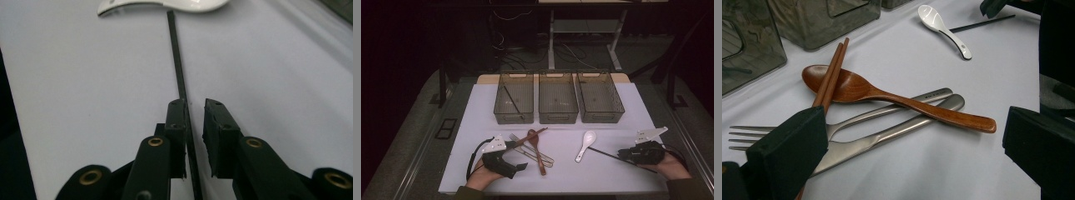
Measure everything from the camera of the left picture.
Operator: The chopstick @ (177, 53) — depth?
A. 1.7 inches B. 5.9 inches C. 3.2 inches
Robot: B
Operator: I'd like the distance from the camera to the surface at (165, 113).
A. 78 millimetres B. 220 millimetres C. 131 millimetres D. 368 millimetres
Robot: C
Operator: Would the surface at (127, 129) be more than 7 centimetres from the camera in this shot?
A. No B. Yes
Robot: B
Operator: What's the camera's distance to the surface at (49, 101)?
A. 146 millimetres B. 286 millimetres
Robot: A
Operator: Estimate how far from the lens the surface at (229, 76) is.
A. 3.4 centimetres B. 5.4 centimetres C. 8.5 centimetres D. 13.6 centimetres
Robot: D
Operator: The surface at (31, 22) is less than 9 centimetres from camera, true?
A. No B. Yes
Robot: A
